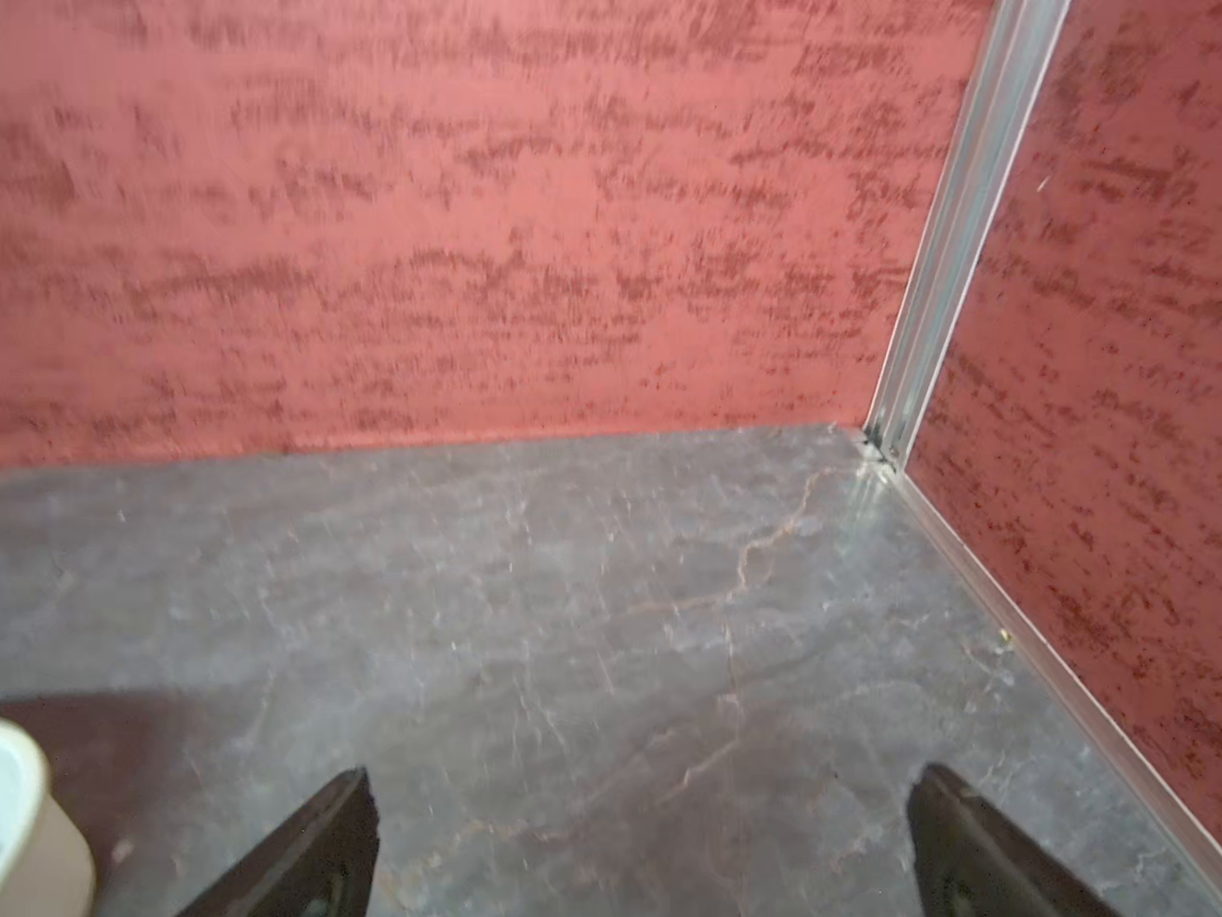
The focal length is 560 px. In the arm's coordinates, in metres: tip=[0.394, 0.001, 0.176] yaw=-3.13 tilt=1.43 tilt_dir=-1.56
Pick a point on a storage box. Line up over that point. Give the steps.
Storage box: at (37, 824)
Going straight down, the gripper lands: below the picture
Offset right in the picture ≈ -0.207 m
Offset up in the picture ≈ 0.045 m
Picture right, in the arm's axes = (cos(yaw), sin(yaw)) = (cos(-3.13), sin(-3.13)) = (-1.000, -0.012)
Picture up, in the arm's axes = (-sin(yaw), cos(yaw)) = (0.012, -1.000)
Move = offset right × picture right + offset up × picture up = -0.207 × (-1.000, -0.012) + 0.045 × (0.012, -1.000) = (0.208, -0.043) m
Goal = tip + move = (0.394, 0.001) + (0.208, -0.043) = (0.602, -0.042) m
Length of the move = √(0.208² + (-0.043)²) = 0.212 m
Lined up before moving (within 0.02 m)? 0.212 ≥ 0.02, so no
